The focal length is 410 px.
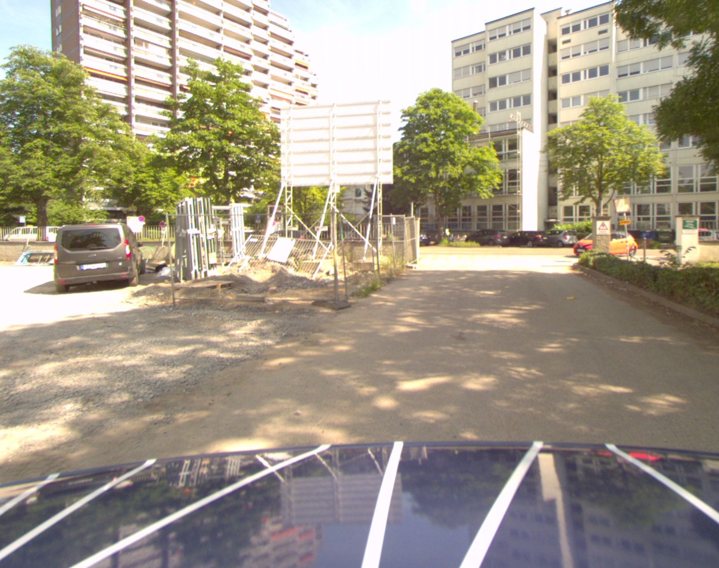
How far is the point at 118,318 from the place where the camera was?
9.01 meters

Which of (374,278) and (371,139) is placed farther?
(371,139)

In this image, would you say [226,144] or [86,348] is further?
[226,144]

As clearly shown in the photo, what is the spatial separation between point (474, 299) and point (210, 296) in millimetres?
6066

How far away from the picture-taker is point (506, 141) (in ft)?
134

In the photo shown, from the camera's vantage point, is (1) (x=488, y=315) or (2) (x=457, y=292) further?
(2) (x=457, y=292)

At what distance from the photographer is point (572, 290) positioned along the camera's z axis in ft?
33.5

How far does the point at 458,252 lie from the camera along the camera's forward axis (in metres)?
27.3

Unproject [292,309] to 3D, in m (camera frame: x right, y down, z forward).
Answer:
(-1.35, 0.49, 9.00)

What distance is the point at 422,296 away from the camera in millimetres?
10279

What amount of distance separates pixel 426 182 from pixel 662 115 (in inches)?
1073

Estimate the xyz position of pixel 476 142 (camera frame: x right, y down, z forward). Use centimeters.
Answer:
(1313, -1564, 4312)

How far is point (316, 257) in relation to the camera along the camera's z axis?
18460mm

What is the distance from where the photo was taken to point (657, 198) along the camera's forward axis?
39126 mm

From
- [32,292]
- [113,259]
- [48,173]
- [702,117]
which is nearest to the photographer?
[702,117]

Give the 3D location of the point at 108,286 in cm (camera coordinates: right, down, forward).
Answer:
(-767, 0, 1371)

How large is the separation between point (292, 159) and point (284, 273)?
7058mm

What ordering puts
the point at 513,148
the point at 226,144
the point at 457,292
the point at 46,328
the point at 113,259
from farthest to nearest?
the point at 513,148 → the point at 226,144 → the point at 113,259 → the point at 457,292 → the point at 46,328

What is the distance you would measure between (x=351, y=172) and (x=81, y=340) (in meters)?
12.1

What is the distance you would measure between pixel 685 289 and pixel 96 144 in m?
29.6

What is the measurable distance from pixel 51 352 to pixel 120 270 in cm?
534

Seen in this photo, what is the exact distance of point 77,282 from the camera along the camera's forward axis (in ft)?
37.1

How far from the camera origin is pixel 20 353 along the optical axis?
679 cm
